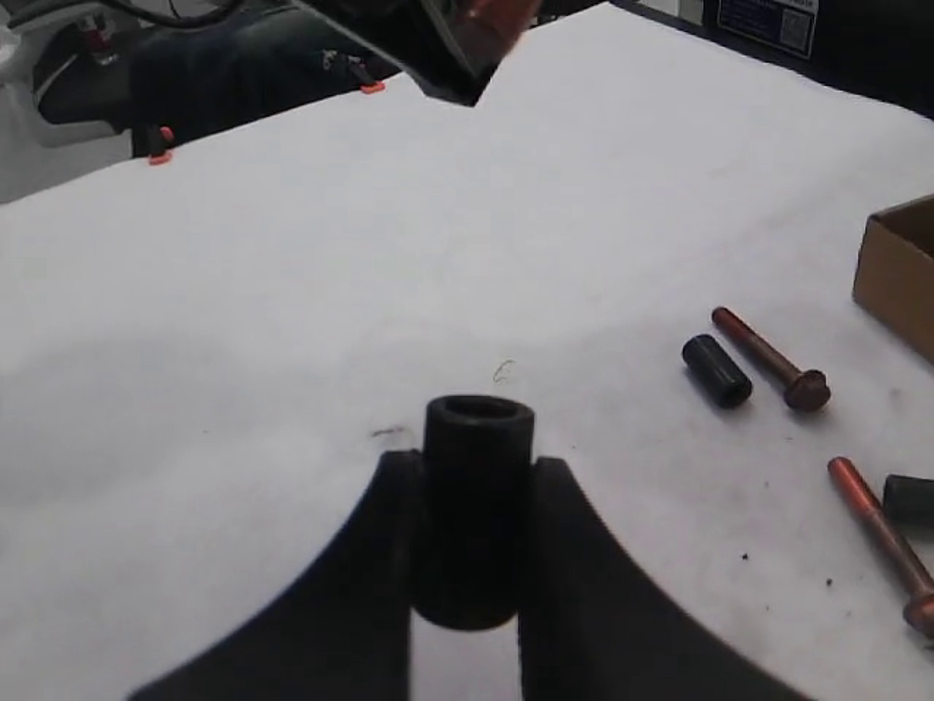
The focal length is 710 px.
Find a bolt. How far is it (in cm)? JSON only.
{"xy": [806, 387], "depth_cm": 31.6}
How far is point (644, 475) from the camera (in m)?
0.310
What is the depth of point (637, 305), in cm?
39.2
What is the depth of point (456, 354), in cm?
38.4
